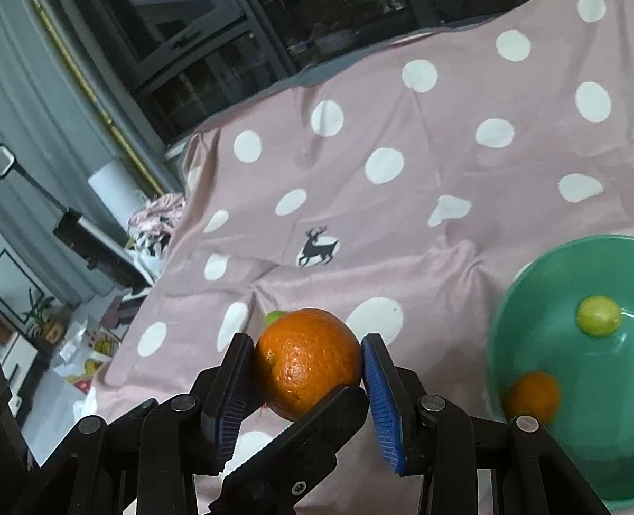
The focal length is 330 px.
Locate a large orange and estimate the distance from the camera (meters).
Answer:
[307, 364], 0.101 meters

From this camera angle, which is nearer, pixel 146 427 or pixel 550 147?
pixel 146 427

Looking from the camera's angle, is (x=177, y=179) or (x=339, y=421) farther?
(x=177, y=179)

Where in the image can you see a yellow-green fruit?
(598, 316)

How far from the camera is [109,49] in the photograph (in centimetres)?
102.1

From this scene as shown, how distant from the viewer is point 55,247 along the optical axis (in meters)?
1.628

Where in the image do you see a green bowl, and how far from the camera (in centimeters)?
(548,266), 21.2 centimeters

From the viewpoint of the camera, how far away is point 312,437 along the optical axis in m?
0.082

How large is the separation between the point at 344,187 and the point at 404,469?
52.4 cm

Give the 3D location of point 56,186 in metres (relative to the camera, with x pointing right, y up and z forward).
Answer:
(-1.357, 0.373, 1.268)

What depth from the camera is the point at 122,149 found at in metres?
1.117

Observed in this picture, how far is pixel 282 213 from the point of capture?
0.617 meters

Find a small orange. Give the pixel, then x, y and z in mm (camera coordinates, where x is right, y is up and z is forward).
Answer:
(532, 395), at (148, -94, 173)

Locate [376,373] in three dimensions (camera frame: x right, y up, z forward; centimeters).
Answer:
(1.8, -3.5, 9.4)

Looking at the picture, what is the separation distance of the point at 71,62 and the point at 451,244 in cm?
145.5

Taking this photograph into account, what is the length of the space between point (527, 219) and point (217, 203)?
0.640 metres

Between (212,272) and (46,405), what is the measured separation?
1.713 meters

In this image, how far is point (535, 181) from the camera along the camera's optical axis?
369mm

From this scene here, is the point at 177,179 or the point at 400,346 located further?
the point at 177,179

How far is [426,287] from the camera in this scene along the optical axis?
1.115 feet

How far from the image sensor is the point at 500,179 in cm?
40.0
